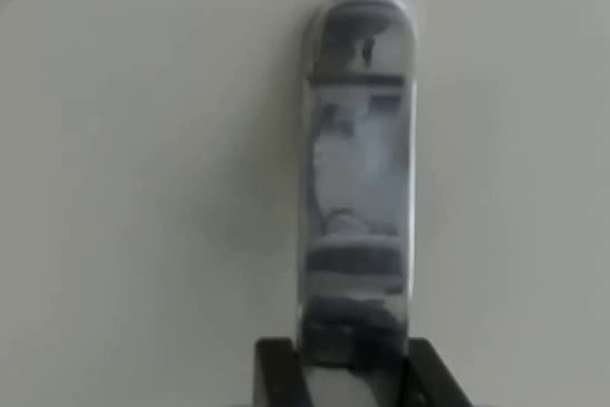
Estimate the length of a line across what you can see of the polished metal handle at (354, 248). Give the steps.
Actual size ~ 2.2 cm
Edges: (300, 248), (412, 250)
Size in pixels = sqrt((412 - 300)**2 + (250 - 248)**2) = 112 px
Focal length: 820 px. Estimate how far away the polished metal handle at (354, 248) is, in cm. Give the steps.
Distance from the camera = focal length * actual size / size in pixels = 820 * 2.2 / 112 = 16.1 cm
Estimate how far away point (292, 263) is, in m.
0.19
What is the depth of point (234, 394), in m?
0.21
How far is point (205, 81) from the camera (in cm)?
17.2
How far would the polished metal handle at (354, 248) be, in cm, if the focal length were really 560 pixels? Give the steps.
Distance from the camera = focal length * actual size / size in pixels = 560 * 2.2 / 112 = 11.0 cm
